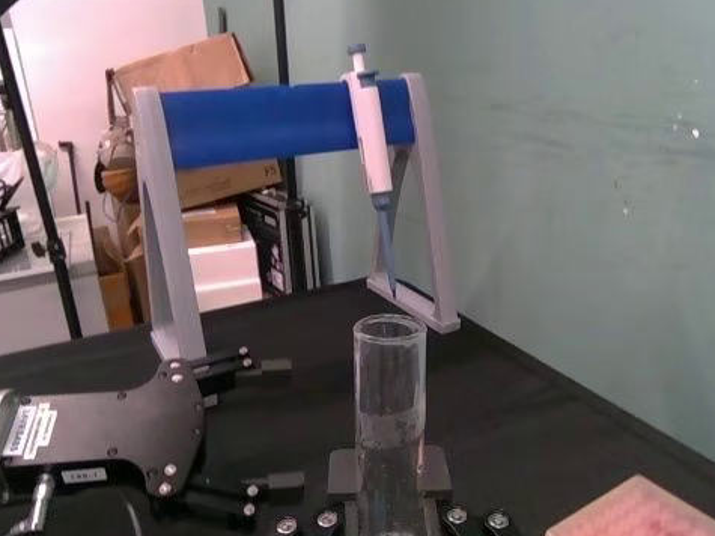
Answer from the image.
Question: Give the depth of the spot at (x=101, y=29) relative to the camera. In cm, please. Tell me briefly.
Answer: It's about 232.3 centimetres away.

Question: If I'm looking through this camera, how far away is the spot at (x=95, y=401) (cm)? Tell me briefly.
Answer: Its depth is about 31.9 centimetres.

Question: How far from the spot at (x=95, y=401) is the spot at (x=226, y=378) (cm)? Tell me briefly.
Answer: That's roughly 7.3 centimetres.

